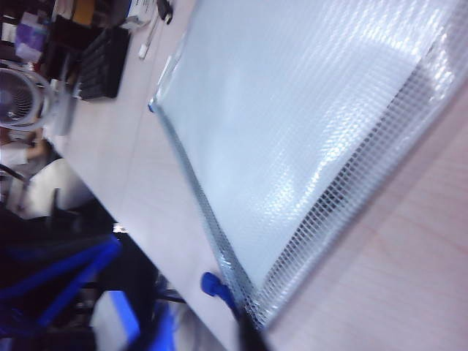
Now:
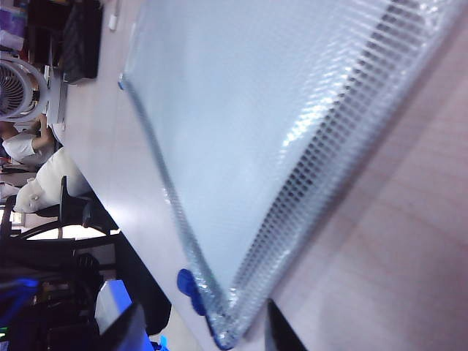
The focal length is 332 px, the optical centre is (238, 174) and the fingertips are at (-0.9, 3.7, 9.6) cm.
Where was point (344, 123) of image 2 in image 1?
[372, 155]
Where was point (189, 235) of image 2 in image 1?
[222, 239]
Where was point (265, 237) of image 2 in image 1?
[299, 239]
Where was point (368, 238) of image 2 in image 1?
[385, 241]
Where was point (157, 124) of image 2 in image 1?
[189, 144]
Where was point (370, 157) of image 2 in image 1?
[388, 182]
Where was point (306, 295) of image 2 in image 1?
[330, 288]
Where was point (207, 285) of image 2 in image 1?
[237, 282]
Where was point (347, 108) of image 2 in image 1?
[375, 144]
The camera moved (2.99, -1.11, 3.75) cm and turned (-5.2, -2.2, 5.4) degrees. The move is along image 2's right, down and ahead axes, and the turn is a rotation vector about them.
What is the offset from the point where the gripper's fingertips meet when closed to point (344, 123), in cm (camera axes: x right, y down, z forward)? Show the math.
In image 1: (372, 155)
Lens distortion: small
With the camera's turn undone = (372, 155) rotated by (5.2, 2.2, -5.4) degrees = (385, 110)
Disparity in x = 385 − 344 = 41 px
Pixels from centre = 385 − 238 = 147 px
Depth = (focal length × move right − pixels from centre × move ahead) ÷ disparity = (332 × 2.99 − 147 × 3.75) ÷ 41 = (992.68 − 551.25) ÷ 41 = 441.43 ÷ 41 = 10.8 cm
Right of the camera = (x − centre x) × depth ÷ focal length = (344 − 238) × 10.8 ÷ 332 = 3.4 cm
Down from the camera = (y − centre y) × depth ÷ focal length = (123 − 174) × 10.8 ÷ 332 = -1.7 cm
Offset = (right, down, depth) − fingertips = (3.4, -1.7, 10.8) − (-0.9, 3.7, 9.6) = (4.3, -5.4, 1.2) cm
Is that point where the fingertips would close? no
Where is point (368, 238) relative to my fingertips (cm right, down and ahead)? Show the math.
In image 1: (385, 241)
Lens distortion: small
With the camera's turn undone = (385, 241) rotated by (5.2, 2.2, -5.4) degrees = (403, 196)
Disparity in y = 196 − 238 = -42 px
Pixels from centre = 196 − 174 = 22 px
Depth = (focal length × move down − pixels from centre × move ahead) ÷ disparity = (332 × (-1.11) − 22 × 3.75) ÷ (-42) = (-368.52 − 82.5) ÷ (-42) = -451.02 ÷ (-42) = 10.7 cm
Right of the camera = (x − centre x) × depth ÷ focal length = (368 − 238) × 10.7 ÷ 332 = 4.2 cm
Down from the camera = (y − centre y) × depth ÷ focal length = (238 − 174) × 10.7 ÷ 332 = 2.1 cm
Offset = (right, down, depth) − fingertips = (4.2, 2.1, 10.7) − (-0.9, 3.7, 9.6) = (5.1, -1.6, 1.1) cm
Is that point where the fingertips would close? no
